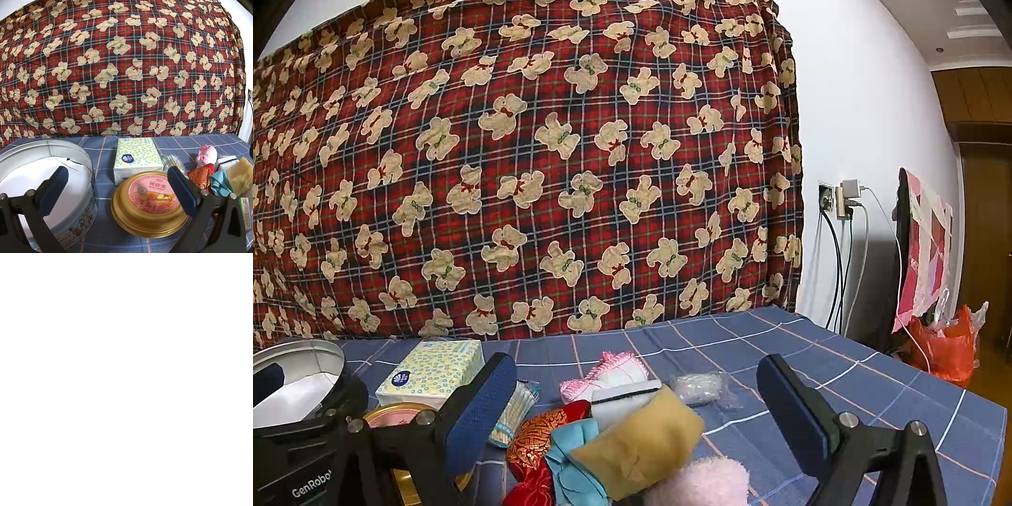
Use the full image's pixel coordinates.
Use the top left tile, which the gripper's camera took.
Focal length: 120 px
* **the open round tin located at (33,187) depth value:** 17 centimetres
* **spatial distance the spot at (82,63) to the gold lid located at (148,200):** 40 centimetres
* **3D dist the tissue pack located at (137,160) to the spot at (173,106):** 31 centimetres
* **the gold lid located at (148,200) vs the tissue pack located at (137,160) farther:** The tissue pack
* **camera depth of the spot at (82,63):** 33 centimetres
